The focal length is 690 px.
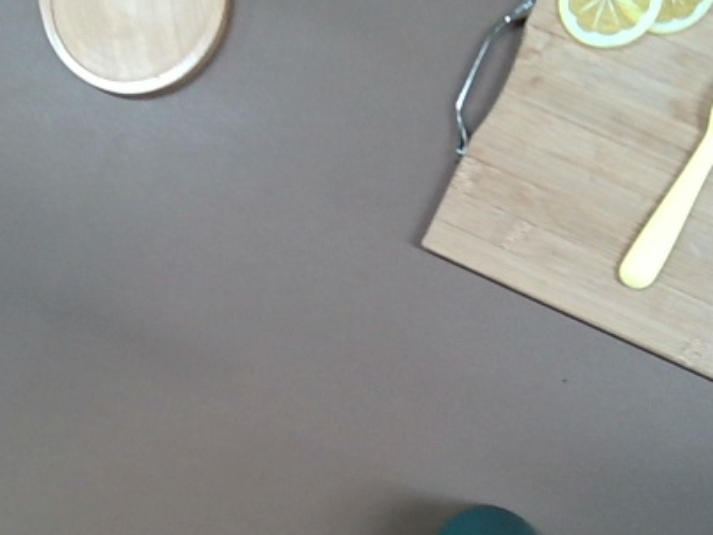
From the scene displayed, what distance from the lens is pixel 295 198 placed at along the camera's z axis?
1.591 feet

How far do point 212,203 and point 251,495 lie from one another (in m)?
0.213

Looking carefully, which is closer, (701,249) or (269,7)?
(701,249)

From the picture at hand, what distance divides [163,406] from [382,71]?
11.16 inches

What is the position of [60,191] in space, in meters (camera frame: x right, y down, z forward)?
(-0.218, -0.056, 0.494)

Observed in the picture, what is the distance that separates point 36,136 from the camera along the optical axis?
49.6 cm

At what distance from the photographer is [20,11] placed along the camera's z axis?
497 mm

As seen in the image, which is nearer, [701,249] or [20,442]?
[701,249]

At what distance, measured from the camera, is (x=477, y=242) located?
46.1cm

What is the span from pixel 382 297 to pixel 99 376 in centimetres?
21.8

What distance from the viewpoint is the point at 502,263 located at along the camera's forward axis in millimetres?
460

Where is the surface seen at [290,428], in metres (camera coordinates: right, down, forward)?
(-0.048, 0.116, 0.483)

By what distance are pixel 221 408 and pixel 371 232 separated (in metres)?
0.166

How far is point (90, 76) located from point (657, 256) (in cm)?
40.0

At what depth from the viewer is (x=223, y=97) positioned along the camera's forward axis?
488 millimetres

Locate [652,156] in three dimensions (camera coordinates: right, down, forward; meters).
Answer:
(0.184, -0.068, 0.454)

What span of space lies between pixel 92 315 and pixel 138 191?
0.320 feet

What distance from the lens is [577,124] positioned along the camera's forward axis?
0.457 metres

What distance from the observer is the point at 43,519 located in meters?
0.493

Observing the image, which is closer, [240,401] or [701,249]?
[701,249]

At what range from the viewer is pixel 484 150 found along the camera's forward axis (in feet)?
1.511
